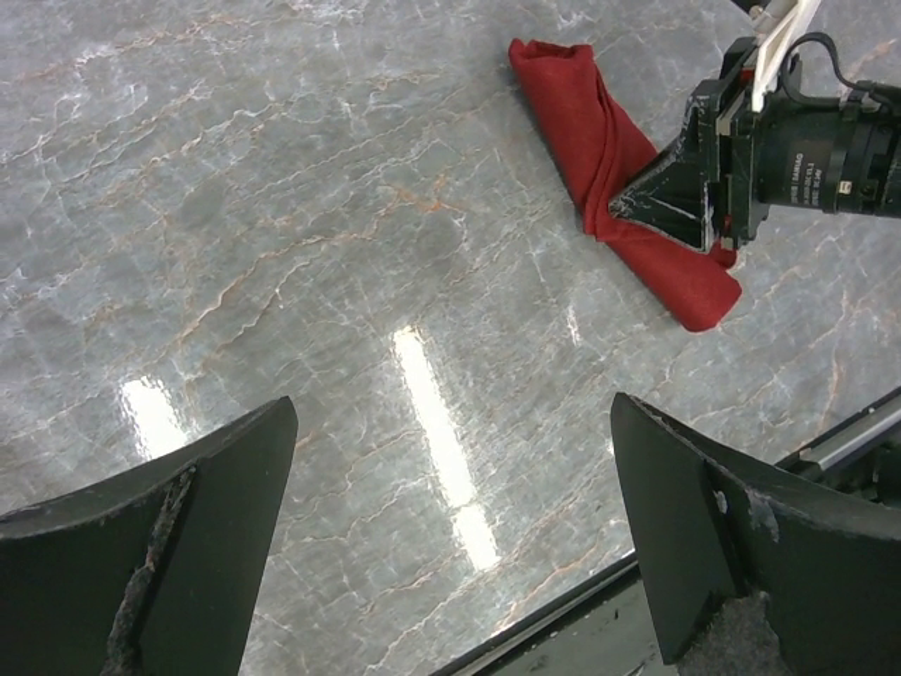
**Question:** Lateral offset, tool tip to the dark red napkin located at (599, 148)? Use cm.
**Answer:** Right: 9.7 cm

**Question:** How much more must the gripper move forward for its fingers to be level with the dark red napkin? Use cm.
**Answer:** Around 25.5 cm

